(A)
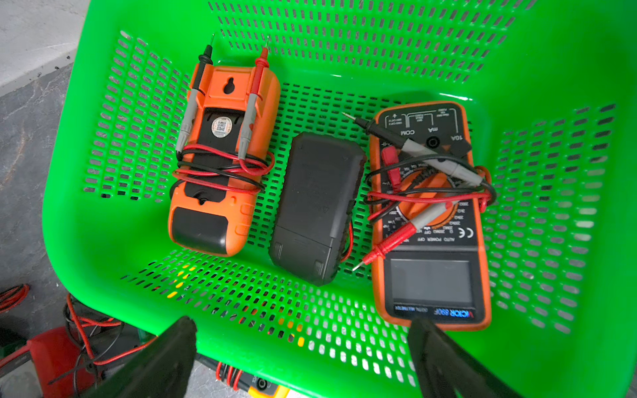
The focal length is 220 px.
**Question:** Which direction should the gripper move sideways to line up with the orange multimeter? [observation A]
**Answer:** left

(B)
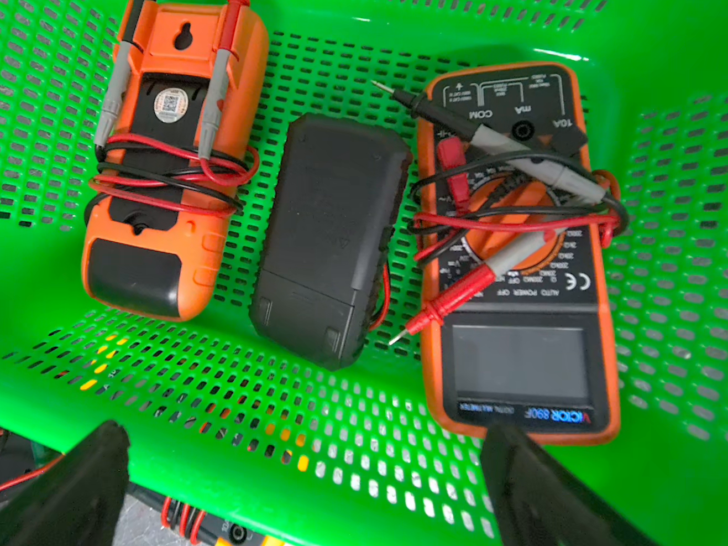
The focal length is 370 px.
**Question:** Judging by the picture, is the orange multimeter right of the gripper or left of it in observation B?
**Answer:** left

